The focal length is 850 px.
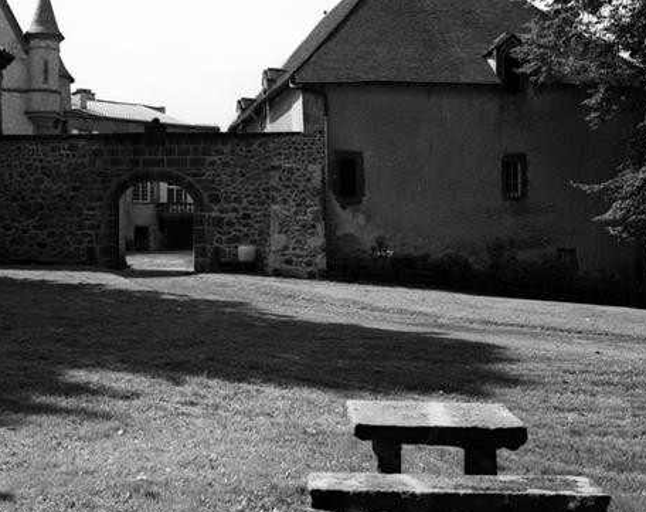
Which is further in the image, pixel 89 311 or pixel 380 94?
pixel 380 94

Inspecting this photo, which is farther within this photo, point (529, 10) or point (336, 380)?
point (529, 10)

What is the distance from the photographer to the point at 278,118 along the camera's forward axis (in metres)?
28.6

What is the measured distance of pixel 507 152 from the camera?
27.2 metres

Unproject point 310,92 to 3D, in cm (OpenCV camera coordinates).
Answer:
(-36, -482, 2504)

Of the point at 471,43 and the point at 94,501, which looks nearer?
the point at 94,501

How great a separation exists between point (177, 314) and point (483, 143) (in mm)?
15558

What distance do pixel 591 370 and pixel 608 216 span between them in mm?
8681

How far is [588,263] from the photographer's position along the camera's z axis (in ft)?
91.6

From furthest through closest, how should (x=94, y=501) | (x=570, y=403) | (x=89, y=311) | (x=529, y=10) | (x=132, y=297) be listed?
(x=529, y=10)
(x=132, y=297)
(x=89, y=311)
(x=570, y=403)
(x=94, y=501)

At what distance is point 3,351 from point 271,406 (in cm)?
372

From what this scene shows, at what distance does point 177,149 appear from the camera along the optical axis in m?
24.3

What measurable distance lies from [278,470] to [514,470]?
172 centimetres

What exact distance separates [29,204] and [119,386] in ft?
57.6

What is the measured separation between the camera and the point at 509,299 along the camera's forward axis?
2233cm

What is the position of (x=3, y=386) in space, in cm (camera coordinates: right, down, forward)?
(-299, 123, 782)

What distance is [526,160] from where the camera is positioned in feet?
90.1

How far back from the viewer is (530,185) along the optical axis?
90.1ft

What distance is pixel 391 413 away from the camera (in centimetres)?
543

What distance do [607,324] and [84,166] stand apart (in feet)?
48.0

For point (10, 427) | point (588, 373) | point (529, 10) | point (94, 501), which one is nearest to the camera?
point (94, 501)

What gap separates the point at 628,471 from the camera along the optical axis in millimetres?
6653

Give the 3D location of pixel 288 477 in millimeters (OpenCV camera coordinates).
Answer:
(-233, 1434, 5631)
